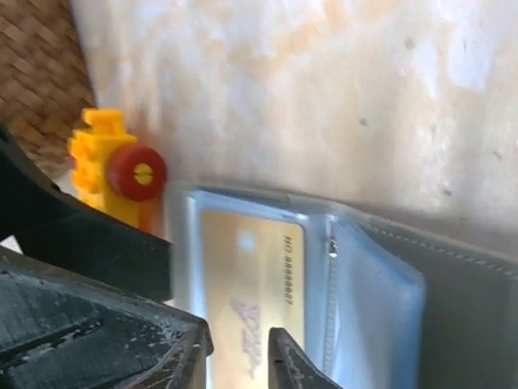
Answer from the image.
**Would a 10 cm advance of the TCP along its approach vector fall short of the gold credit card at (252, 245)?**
no

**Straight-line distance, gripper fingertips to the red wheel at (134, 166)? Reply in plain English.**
About 12.7 cm.

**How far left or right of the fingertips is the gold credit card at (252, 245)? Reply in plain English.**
For the gold credit card at (252, 245): 0.5 cm to the right.

